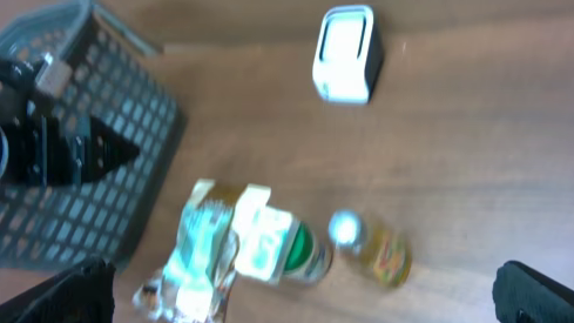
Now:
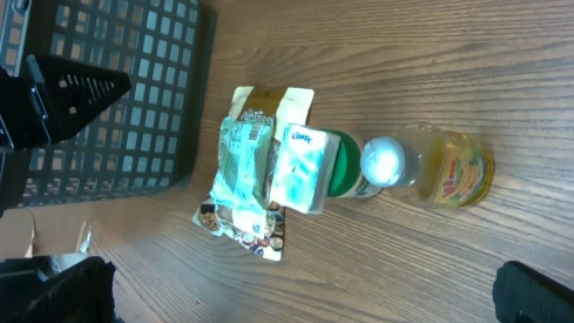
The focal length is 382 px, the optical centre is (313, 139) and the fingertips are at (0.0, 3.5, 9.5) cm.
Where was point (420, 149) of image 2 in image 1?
[368, 223]
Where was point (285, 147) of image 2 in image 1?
[256, 223]
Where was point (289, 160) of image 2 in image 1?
[257, 234]
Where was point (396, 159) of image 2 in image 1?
[354, 224]
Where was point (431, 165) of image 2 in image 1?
[374, 237]
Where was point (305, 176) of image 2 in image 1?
[270, 248]
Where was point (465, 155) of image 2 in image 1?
[394, 241]
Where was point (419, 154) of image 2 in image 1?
[368, 226]
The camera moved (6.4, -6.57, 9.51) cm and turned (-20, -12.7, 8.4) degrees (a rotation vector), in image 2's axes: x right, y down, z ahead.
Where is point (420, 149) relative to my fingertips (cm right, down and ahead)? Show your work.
Same point in image 1: (368, 223)
Lens distortion: small
Without the rotation = (368, 223) rotated by (20, 12.7, -8.4) degrees = (461, 73)
Shift in y = 73 - 149 = -76 px
Pixels from centre = 73 - 139 = -66 px
Depth = (focal length × move down - pixels from centre × move ahead) / shift = (382 × (-6.57) - (-66) × 9.51) / (-76) = (-2509.74 - (-627.66)) / (-76) = -1882.08 / (-76) = 24.8 cm
Right of the camera = (x - centre x) × depth / focal length = (420 - 313) × 24.8 / 382 = 6.9 cm
Down from the camera = (y - centre y) × depth / focal length = (149 - 139) × 24.8 / 382 = 0.6 cm
Offset = (right, down, depth) - fingertips = (6.9, 0.6, 24.8) - (0.0, 3.5, 9.5) = (6.9, -2.9, 15.3) cm
If I closed now, would that point be between the fingertips? no
